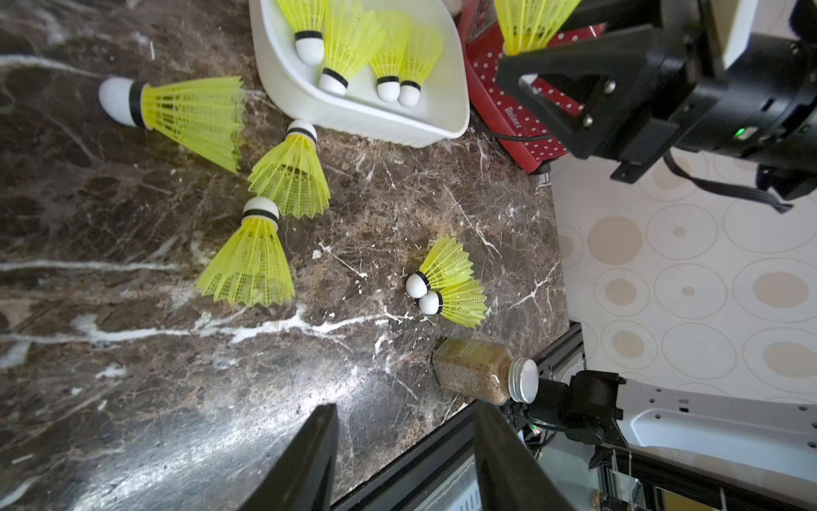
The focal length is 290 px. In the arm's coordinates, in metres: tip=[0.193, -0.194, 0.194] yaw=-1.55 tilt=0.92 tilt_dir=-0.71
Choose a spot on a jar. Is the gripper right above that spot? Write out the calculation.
Jar: at (481, 376)
Spot straight below the gripper: (253, 352)
Offset right in the picture ≈ 0.212 m
Offset up in the picture ≈ -0.037 m
Picture right, in the arm's axes = (cos(yaw), sin(yaw)) = (cos(-1.55), sin(-1.55)) = (0.021, -1.000)
Picture up, in the arm's axes = (-sin(yaw), cos(yaw)) = (1.000, 0.021)
Move = offset right * picture right + offset up * picture up = 0.212 * (0.021, -1.000) + (-0.037) * (1.000, 0.021) = (-0.033, -0.213) m
Target = tip + move = (0.193, -0.194) + (-0.033, -0.213) = (0.160, -0.407) m
Distance to move = sqrt((-0.033)^2 + (-0.213)^2) = 0.216 m
Lined up (within 0.02 m)? 0.216 >= 0.02, so no
